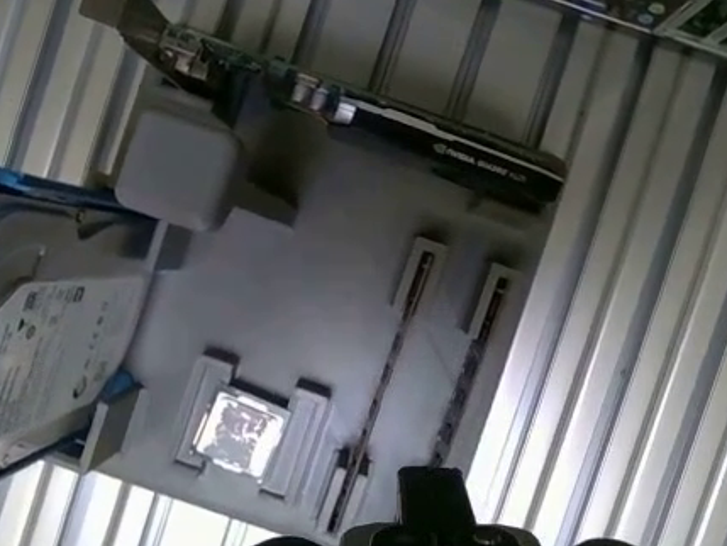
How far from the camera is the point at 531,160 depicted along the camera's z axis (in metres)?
0.246

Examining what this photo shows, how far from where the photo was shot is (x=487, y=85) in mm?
321

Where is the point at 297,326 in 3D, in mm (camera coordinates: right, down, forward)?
(-31, 25, 318)

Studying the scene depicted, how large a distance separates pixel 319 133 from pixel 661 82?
16.6 centimetres

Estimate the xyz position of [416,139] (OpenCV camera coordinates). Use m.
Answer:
(0.019, -0.048, 0.245)

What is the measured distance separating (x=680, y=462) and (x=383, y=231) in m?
0.186

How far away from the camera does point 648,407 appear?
32.3 centimetres

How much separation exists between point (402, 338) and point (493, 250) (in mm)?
60

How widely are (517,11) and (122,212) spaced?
0.204m

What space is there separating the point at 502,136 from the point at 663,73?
8.3 cm

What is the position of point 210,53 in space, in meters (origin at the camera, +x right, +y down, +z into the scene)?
(-0.058, -0.083, 0.257)

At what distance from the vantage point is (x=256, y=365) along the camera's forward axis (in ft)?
1.049

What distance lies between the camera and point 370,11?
322mm

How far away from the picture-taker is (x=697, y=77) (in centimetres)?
31.7

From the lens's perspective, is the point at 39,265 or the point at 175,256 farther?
the point at 175,256

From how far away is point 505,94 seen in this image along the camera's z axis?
0.320 m

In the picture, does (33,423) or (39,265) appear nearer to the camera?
(39,265)

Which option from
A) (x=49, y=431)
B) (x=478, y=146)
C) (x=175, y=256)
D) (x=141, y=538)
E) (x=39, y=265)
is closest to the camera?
(x=39, y=265)

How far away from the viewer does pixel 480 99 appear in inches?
12.63

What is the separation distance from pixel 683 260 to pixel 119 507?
0.303 meters

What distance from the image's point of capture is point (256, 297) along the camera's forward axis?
318 mm

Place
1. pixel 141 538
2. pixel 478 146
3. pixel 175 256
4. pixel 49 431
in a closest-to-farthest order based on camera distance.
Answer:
pixel 478 146, pixel 49 431, pixel 175 256, pixel 141 538

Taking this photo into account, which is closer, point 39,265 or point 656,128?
point 39,265
